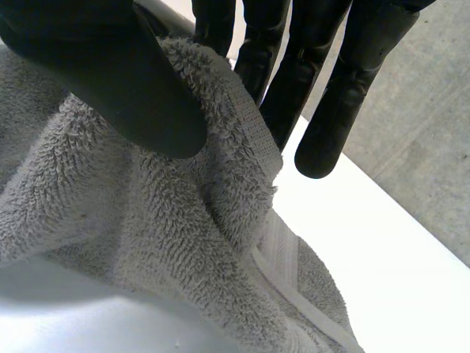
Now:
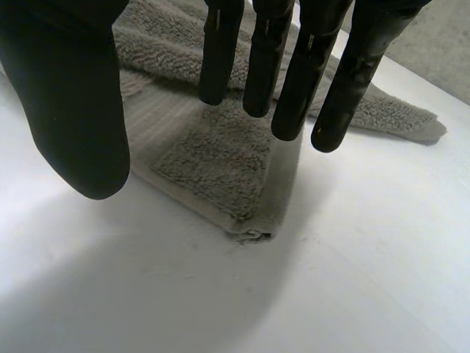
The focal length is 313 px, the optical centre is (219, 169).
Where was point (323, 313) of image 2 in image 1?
out of view
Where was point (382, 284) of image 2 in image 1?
out of view
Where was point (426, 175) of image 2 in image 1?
out of view
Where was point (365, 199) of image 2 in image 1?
out of view
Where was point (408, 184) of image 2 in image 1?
out of view
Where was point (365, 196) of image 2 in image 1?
out of view
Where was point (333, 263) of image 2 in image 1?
out of view
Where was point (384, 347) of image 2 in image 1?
out of view
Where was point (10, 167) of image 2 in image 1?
out of view
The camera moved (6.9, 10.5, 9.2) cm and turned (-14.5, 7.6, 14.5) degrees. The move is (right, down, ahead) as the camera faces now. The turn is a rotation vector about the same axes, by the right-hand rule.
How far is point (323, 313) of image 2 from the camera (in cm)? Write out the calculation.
In image 1: out of view, so can't triangulate
Estimated depth ≈ 13.2 cm
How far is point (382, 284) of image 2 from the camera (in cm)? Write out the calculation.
In image 1: out of view, so can't triangulate
Estimated depth ≈ 15.4 cm
